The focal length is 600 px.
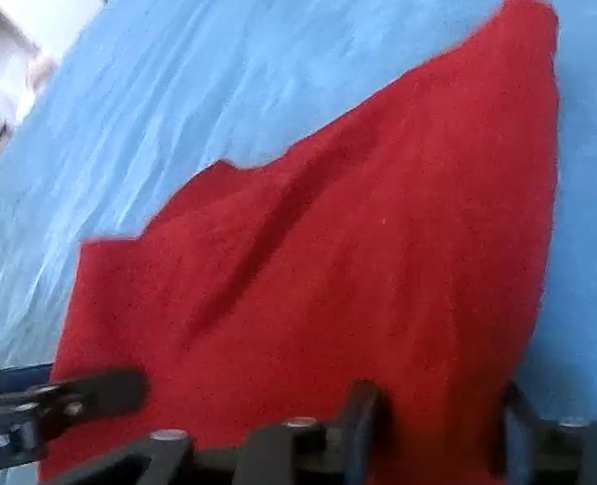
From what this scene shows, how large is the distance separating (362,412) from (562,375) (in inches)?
2.61

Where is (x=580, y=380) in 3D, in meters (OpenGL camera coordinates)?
(0.072, -0.036, -0.140)

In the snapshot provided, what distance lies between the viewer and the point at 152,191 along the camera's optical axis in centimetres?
38.9

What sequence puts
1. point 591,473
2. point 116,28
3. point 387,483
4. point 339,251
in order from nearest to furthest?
1. point 591,473
2. point 387,483
3. point 339,251
4. point 116,28

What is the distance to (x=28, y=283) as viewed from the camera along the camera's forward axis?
0.489m

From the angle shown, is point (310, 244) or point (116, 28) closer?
point (310, 244)

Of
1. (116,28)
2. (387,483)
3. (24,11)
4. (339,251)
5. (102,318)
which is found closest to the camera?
(387,483)

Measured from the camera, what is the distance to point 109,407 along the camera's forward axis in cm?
19.7

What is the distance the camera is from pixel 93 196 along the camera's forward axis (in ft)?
1.575

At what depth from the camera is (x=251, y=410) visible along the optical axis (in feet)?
0.572

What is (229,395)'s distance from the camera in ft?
0.601

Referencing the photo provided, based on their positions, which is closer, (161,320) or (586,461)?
(586,461)

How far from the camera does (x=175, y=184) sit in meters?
0.370

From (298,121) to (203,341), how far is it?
148 mm

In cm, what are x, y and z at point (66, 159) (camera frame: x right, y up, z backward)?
(-25.2, 8.9, -60.4)

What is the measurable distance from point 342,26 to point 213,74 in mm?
135

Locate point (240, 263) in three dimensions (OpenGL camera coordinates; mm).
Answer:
(-20, -7, -209)

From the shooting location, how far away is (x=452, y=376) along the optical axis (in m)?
0.119

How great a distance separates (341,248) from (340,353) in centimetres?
3.4

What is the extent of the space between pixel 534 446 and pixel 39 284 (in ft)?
1.508

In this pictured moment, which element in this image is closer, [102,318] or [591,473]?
[591,473]

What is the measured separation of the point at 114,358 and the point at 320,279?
3.58 inches

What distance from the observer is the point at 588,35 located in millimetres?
209
